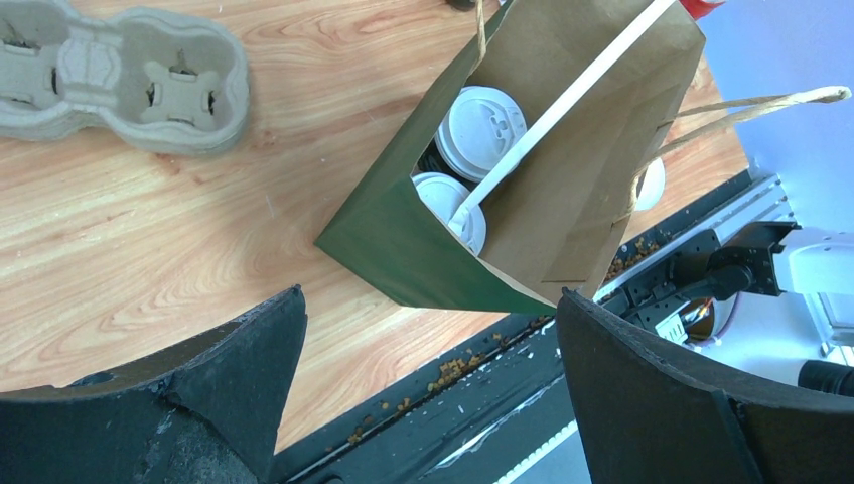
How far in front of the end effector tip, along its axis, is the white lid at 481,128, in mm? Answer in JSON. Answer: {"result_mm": 248}
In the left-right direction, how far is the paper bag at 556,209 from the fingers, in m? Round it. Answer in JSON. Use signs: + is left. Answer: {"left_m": -0.08}
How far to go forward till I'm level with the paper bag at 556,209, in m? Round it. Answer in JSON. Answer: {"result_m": 0.13}
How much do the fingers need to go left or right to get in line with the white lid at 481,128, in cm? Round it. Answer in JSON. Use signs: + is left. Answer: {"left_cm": -4}
